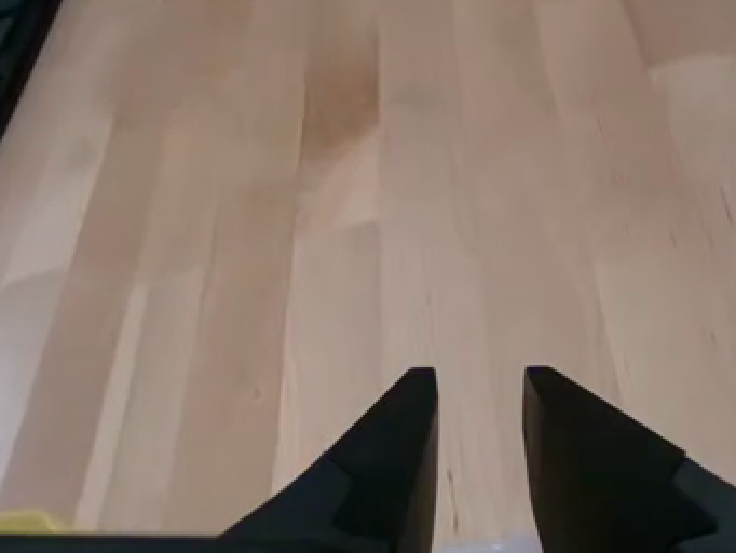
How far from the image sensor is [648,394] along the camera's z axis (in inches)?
9.81

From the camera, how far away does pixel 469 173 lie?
13.40 inches

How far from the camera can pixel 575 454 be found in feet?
0.257

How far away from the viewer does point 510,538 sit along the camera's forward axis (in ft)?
0.786

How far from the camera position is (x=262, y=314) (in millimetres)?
337

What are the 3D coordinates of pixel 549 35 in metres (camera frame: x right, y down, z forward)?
(0.099, -0.132, 0.375)

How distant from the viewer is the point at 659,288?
0.271 metres

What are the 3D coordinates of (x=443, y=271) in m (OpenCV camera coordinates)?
(0.034, -0.003, 0.313)

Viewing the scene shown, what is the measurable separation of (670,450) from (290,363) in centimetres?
25.1

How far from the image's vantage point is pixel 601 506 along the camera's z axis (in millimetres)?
71

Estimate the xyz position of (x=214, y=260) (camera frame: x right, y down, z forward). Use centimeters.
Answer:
(-7.9, -0.9, 37.0)

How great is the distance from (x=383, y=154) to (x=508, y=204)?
0.265 feet

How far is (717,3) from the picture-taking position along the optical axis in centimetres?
34.5

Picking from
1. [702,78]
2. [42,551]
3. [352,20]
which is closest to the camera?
[42,551]

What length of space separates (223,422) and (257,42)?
274mm

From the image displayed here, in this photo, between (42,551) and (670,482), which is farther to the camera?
(670,482)

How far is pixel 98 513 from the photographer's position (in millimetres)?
307

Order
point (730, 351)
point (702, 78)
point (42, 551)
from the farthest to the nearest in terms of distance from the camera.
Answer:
point (702, 78), point (730, 351), point (42, 551)

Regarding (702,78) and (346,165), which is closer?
(702,78)

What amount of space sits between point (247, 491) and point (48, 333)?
16.4 cm

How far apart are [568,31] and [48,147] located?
350mm

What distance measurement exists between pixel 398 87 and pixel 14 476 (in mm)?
277

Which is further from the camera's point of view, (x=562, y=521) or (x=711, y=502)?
(x=562, y=521)
